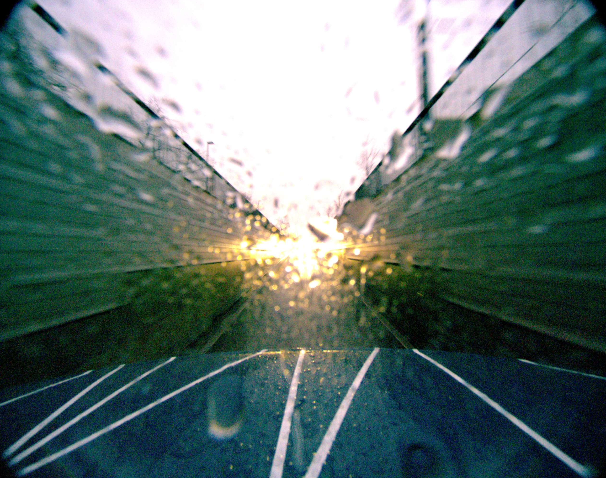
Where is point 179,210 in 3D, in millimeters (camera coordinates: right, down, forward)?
(-2718, -636, 4816)

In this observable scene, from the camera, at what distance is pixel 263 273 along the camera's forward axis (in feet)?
33.5

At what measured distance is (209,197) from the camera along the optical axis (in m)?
6.83

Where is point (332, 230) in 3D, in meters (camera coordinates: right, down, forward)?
(2.57, -0.67, 18.31)

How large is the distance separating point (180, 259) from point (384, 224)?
504 cm

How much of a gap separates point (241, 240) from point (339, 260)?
618 cm

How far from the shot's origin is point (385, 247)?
5.64 metres

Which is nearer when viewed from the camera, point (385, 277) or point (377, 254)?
point (385, 277)

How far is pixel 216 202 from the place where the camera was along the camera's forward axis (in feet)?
23.9

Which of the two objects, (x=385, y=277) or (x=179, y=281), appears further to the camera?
(x=385, y=277)

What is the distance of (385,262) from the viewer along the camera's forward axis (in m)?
5.66

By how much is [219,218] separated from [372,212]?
4866mm

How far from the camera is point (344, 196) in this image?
22748 millimetres

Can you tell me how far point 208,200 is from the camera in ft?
21.2

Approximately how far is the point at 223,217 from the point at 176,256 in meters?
2.93

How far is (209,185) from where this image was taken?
269 inches

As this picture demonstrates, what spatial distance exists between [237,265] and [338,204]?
16.4 m

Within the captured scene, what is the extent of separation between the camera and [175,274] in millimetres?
4771

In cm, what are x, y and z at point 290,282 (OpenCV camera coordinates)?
(-46, 164, 814)

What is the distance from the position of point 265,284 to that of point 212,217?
10.2ft

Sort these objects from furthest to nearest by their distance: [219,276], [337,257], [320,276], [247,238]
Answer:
[337,257] > [247,238] > [320,276] > [219,276]

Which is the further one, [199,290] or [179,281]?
[199,290]

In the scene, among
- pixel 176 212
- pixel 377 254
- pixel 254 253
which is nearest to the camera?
pixel 176 212
